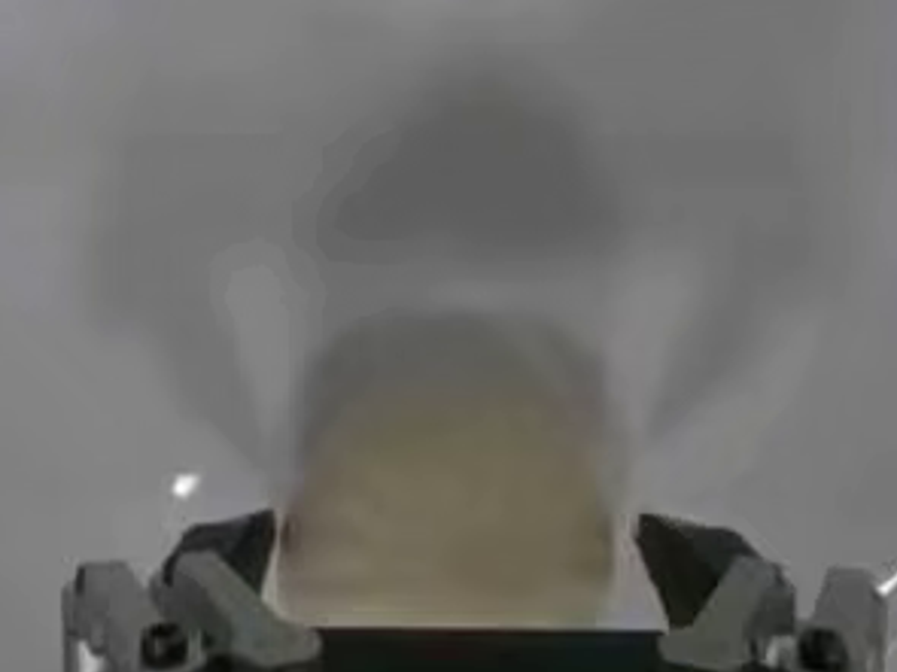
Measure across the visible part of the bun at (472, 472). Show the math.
True size ≈ 8.5 cm
Edge pixels: (296, 472), (621, 472)
Size in the image = 621 - 296 = 325 px
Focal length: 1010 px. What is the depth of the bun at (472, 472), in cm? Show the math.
Distance from the camera = focal length · true size / size in the image = 1010 · 8.5 / 325 = 26.4 cm
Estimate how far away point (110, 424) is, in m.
0.25
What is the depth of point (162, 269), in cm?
24.7
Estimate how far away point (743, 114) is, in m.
0.26
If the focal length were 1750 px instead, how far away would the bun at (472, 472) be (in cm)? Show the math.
Distance from the camera = focal length · true size / size in the image = 1750 · 8.5 / 325 = 45.8 cm
